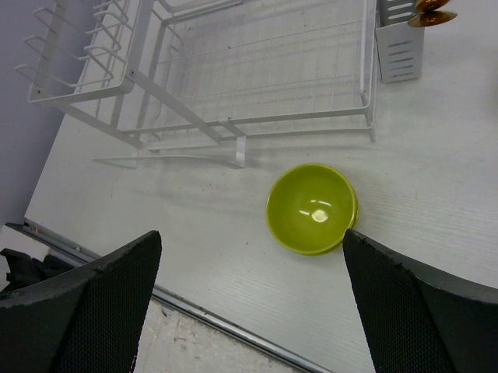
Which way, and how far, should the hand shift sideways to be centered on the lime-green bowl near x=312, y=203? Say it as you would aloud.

eight centimetres to the right

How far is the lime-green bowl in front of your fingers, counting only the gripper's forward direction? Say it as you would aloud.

seventeen centimetres

